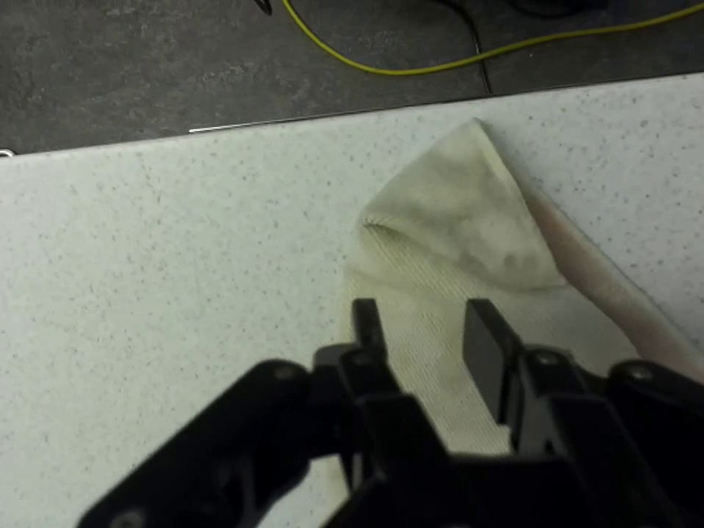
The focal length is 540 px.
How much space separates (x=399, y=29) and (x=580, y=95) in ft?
3.090

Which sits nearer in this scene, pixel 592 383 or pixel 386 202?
pixel 592 383

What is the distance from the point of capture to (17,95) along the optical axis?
1315 mm

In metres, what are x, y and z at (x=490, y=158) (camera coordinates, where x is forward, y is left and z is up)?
(0.246, -0.062, 0.048)

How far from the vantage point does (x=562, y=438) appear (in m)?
0.095

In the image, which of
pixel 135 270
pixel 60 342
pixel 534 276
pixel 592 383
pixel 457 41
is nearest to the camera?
pixel 592 383

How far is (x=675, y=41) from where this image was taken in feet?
3.306

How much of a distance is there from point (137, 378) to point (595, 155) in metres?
0.273

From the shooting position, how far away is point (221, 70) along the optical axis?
3.902ft

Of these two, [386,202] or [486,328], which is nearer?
[486,328]

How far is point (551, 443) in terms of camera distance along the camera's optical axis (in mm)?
100

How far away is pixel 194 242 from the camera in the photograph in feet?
0.954

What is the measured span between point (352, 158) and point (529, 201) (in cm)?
8.5

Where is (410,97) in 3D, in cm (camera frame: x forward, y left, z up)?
(111.4, -11.8, 34.2)

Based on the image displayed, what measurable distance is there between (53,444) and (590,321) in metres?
0.329

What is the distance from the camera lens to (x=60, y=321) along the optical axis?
320mm

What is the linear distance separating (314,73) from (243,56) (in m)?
0.171

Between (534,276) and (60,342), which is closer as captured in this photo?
(534,276)

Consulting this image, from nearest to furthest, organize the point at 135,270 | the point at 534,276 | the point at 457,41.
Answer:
the point at 534,276 → the point at 135,270 → the point at 457,41

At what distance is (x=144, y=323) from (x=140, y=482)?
238 mm

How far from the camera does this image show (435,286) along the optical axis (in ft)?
0.870

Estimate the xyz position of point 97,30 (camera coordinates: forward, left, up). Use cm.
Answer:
(124.4, 60.4, 55.4)

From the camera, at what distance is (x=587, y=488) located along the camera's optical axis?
81 millimetres
